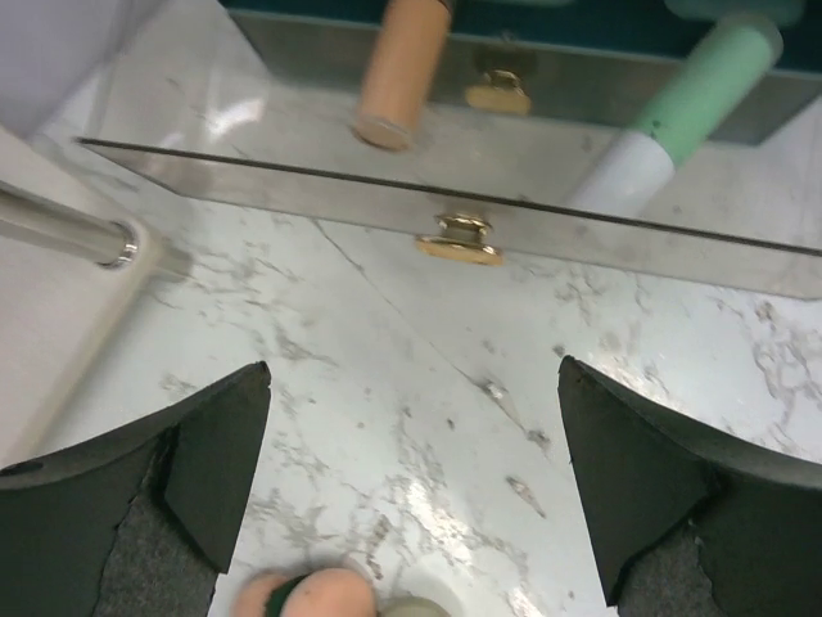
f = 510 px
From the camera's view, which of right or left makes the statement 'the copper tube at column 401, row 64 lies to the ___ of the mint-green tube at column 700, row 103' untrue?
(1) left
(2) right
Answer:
2
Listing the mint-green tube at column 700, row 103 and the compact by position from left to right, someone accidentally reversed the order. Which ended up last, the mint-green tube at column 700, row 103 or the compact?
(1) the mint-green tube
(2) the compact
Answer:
2
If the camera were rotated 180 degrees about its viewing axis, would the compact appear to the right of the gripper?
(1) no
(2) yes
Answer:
2
